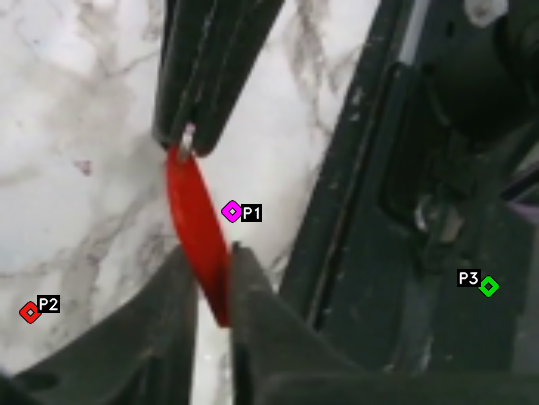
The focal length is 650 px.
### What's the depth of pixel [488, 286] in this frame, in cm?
38.6

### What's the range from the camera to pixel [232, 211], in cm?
31.9

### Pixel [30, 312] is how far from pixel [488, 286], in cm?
25.8

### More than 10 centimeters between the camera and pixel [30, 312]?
Yes.

